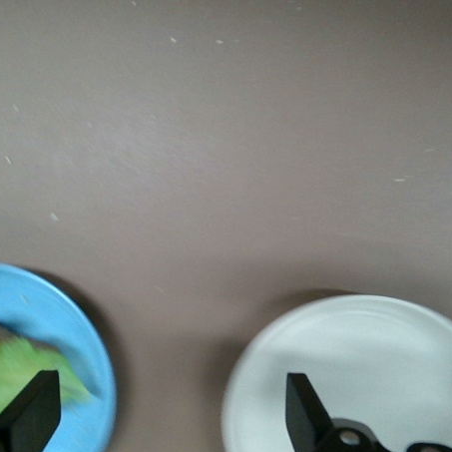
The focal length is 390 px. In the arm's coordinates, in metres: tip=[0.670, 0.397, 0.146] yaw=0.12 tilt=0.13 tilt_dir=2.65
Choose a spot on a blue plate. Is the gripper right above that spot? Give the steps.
Blue plate: pixel (5, 293)
Going straight down, the gripper lands at: (206, 309)
Offset right in the image ≈ -0.163 m
Offset up in the image ≈ 0.014 m
Image right, in the arm's axes = (cos(yaw), sin(yaw)) = (cos(0.12), sin(0.12)) = (0.993, 0.120)
Image up, in the arm's axes = (-sin(yaw), cos(yaw)) = (-0.120, 0.993)
Move = offset right * image right + offset up * image up = -0.163 * (0.993, 0.120) + 0.014 * (-0.120, 0.993) = (-0.164, -0.006) m
Goal = tip + move = (0.670, 0.397) + (-0.164, -0.006) = (0.506, 0.391) m
Length of the move = sqrt((-0.164)^2 + (-0.006)^2) = 0.164 m
Lined up (within 0.02 m)? 0.164 >= 0.02, so no
